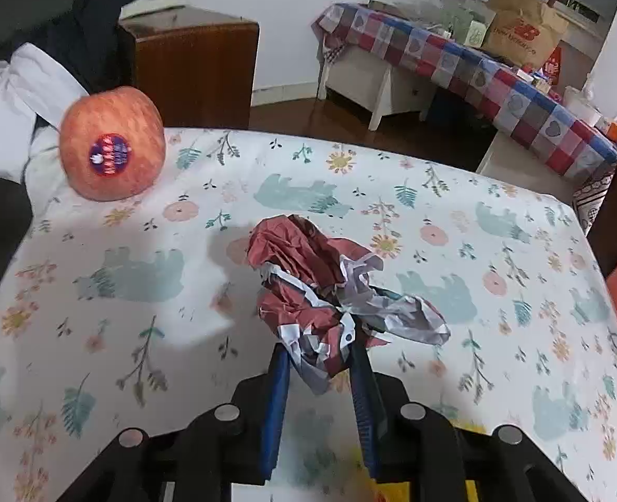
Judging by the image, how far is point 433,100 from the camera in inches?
58.89

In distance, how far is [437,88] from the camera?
1444 mm

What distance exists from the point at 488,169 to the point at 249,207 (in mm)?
1142

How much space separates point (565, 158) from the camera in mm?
750

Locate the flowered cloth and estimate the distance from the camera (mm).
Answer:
[115,336], 137 mm

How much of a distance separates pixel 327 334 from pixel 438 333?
4.4 centimetres

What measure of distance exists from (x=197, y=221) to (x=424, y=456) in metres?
0.180

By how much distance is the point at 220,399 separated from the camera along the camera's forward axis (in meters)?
0.129

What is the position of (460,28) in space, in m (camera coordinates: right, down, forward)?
(0.626, -0.961, 1.013)

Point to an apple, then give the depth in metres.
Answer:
[112,142], 0.157 metres

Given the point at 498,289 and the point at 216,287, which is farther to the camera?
the point at 498,289

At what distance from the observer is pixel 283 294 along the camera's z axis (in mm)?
125

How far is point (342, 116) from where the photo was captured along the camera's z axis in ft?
4.710

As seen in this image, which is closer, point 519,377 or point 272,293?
point 272,293

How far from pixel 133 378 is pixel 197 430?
0.080m

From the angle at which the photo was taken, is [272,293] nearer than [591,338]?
Yes

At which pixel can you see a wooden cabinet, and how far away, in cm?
(198, 64), 37.0 cm

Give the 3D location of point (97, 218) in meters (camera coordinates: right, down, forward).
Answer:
(-0.142, -0.024, 0.183)

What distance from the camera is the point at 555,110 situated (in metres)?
0.711

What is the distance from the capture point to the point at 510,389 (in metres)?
0.152
